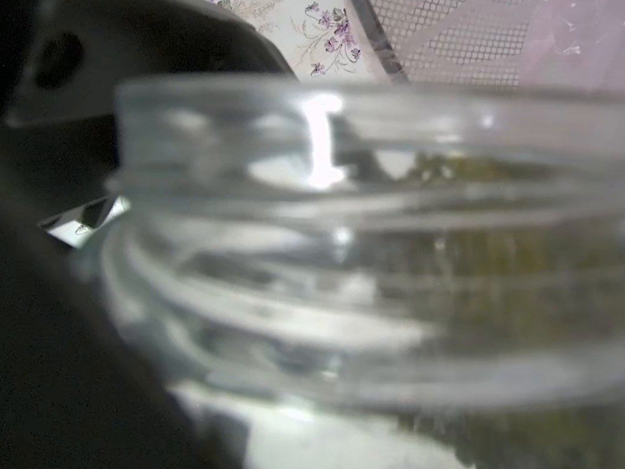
In camera coordinates, the point at (514,63) has a depth of 18 cm.
The direct distance between the point at (464,2) and the point at (514,63) works out to 4 cm.
The point at (543,14) is at a depth of 17 cm.
Judging by eye, the point at (483,30) is 18 cm from the camera.
In this image, the depth of the point at (464,2) is roughly 18 cm.
